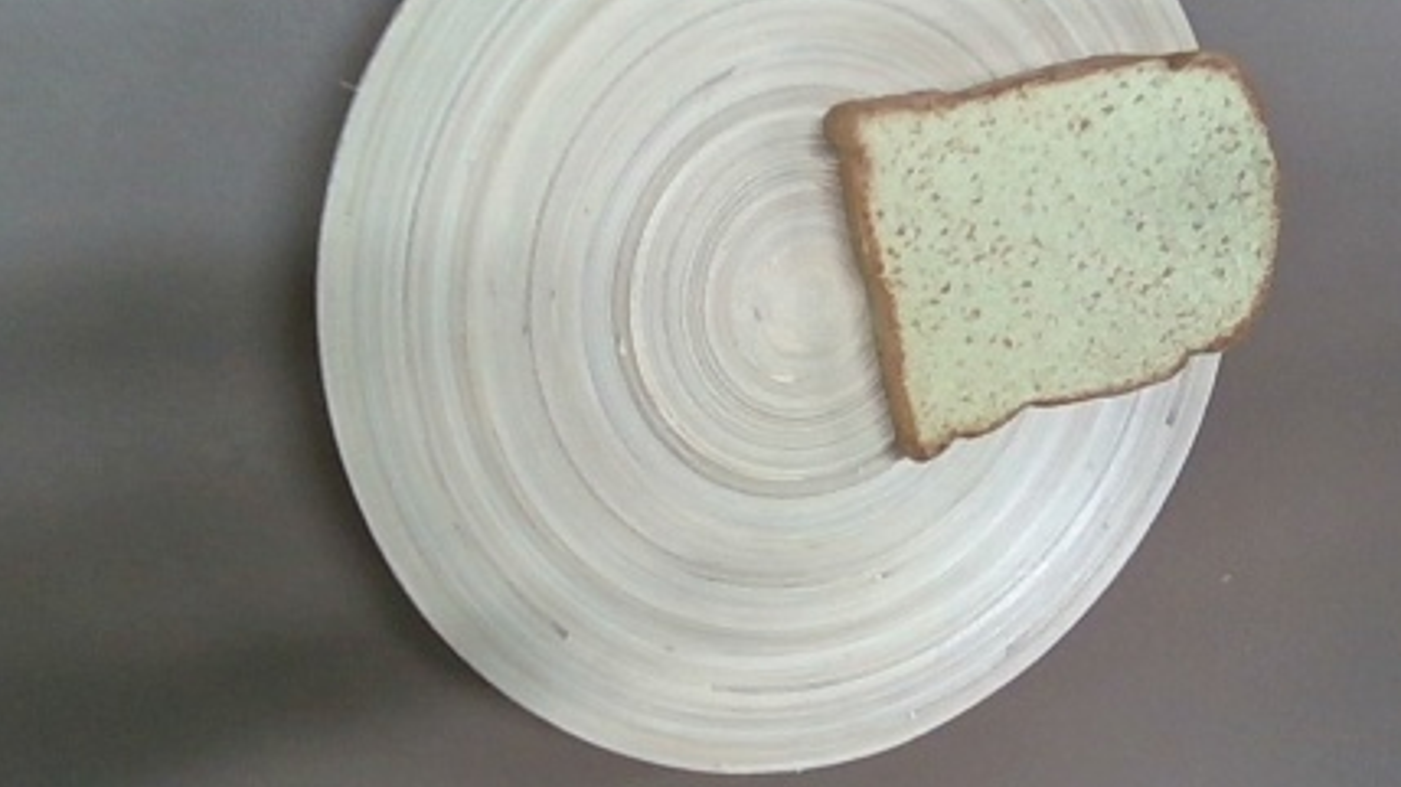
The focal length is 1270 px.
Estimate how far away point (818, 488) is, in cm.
41.7
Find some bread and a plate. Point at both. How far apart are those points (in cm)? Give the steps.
Bread: pixel (1062, 253), depth ~ 41.1 cm
Plate: pixel (700, 586), depth ~ 39.9 cm
Gap across the image ~ 15.8 cm
Depth gap = 41.1 - 39.9 = 1.2 cm
Total distance = sqrt(gap across the image**2 + depth gap**2) = sqrt(15.8**2 + 1.2**2) = 15.8 cm
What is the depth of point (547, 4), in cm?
33.0
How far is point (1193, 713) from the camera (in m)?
0.56
